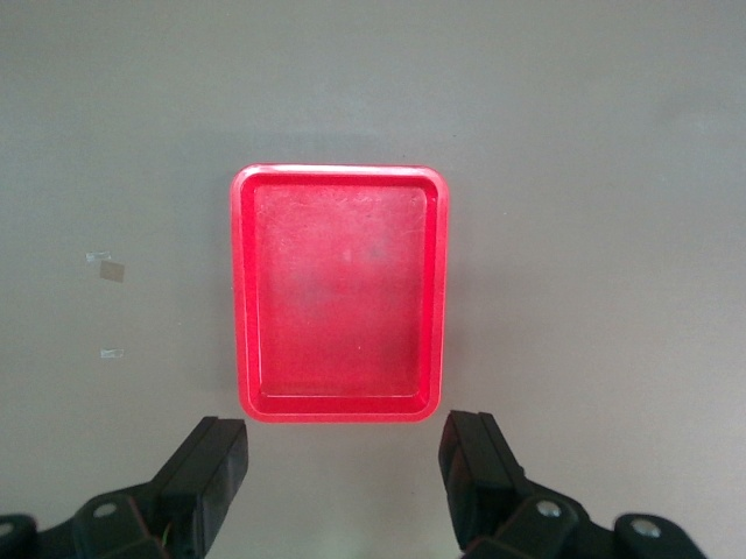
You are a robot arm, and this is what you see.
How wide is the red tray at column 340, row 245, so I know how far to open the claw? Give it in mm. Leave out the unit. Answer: 264
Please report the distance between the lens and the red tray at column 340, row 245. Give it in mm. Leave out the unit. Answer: 583
